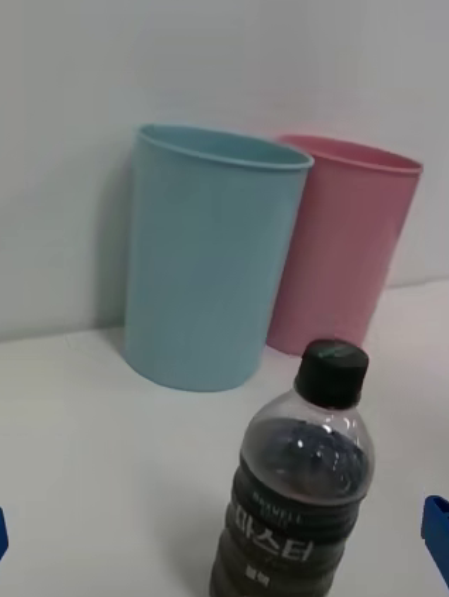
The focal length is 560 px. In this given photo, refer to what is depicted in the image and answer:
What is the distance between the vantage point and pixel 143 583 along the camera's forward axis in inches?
12.89

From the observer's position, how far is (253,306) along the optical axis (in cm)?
52.4

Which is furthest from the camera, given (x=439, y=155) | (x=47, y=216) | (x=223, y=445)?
(x=439, y=155)

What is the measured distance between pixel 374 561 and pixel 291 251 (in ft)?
1.090

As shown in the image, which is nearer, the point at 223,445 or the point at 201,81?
the point at 223,445

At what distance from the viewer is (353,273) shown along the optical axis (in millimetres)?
603

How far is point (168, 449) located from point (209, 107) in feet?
1.160

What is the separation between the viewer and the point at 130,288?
0.542 metres

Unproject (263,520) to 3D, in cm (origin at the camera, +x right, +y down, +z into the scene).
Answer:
(1.9, 11.0, 26.6)

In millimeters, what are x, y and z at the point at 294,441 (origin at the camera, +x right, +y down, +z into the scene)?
(33, 68, 258)

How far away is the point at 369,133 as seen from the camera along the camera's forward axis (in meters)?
0.733

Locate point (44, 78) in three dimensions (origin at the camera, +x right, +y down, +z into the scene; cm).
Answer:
(-15.6, -18.9, 50.0)

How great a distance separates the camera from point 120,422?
477mm

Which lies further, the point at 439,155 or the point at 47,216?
the point at 439,155

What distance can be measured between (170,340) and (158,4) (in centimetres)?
30.3

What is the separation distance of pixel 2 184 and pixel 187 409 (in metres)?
0.266

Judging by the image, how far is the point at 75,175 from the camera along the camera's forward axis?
21.58 inches

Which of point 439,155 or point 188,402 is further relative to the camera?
point 439,155

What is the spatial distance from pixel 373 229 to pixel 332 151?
0.498 feet

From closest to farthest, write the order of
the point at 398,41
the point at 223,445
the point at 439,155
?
the point at 223,445 → the point at 398,41 → the point at 439,155

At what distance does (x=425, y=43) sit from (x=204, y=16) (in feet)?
1.041

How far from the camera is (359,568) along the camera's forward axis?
365 mm

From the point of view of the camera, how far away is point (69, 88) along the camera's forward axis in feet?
1.691
